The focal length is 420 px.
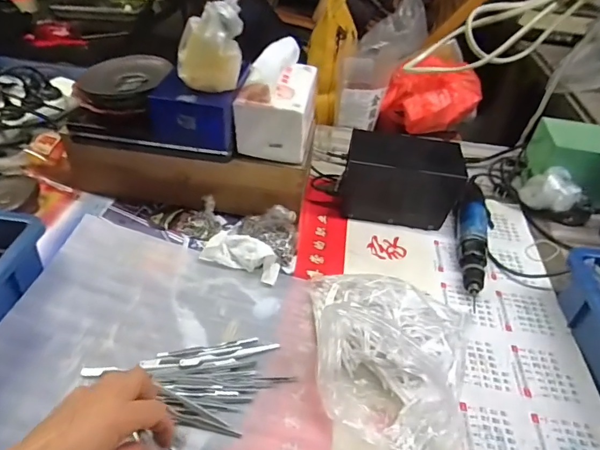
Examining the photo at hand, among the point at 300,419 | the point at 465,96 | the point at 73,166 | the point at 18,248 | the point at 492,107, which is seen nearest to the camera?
the point at 300,419

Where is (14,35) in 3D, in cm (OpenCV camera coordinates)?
(-96.8, -64.4, 143.9)

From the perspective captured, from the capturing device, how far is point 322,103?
3.041 feet

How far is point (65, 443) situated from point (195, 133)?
0.36 meters

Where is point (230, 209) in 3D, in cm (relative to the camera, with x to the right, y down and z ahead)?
(-10.2, -2.3, 61.6)

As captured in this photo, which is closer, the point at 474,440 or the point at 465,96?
the point at 474,440

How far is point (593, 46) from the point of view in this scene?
1149 millimetres

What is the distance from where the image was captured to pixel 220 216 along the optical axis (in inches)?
24.65

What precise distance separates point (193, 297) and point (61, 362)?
148 millimetres

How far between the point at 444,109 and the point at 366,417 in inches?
23.97

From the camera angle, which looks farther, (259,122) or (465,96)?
(465,96)

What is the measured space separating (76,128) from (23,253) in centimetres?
19.7

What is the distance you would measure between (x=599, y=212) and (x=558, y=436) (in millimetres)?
415

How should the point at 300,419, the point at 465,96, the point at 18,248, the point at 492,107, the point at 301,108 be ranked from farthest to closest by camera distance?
the point at 492,107 > the point at 465,96 > the point at 301,108 > the point at 18,248 > the point at 300,419

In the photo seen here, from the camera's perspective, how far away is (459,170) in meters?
0.58

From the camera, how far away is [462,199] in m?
0.66

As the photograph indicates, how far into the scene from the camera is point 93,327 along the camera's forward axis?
46.9 centimetres

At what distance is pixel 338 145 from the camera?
80.2 centimetres

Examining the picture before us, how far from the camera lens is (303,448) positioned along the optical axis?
389mm

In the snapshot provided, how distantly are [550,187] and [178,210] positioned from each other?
0.57 metres

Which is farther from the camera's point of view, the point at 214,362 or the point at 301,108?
the point at 301,108

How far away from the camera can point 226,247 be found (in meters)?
0.55

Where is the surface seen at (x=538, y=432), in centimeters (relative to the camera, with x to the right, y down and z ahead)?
(23.5, 20.4, 41.9)
